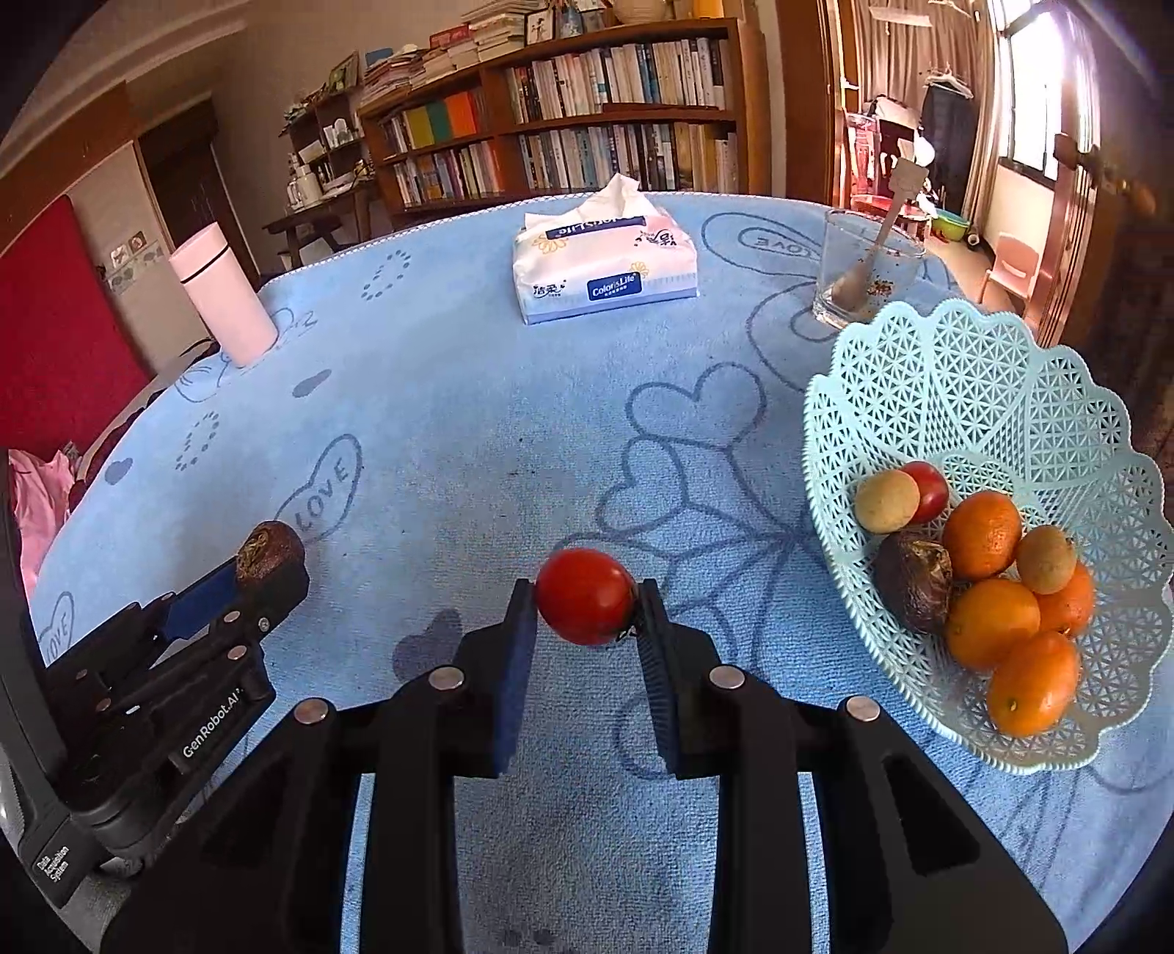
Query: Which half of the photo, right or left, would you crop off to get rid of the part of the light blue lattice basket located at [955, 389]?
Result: Right.
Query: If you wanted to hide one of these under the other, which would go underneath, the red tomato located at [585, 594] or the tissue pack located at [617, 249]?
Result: The red tomato.
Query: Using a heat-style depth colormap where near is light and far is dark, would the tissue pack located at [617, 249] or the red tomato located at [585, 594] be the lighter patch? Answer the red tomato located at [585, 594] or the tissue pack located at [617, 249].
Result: The red tomato.
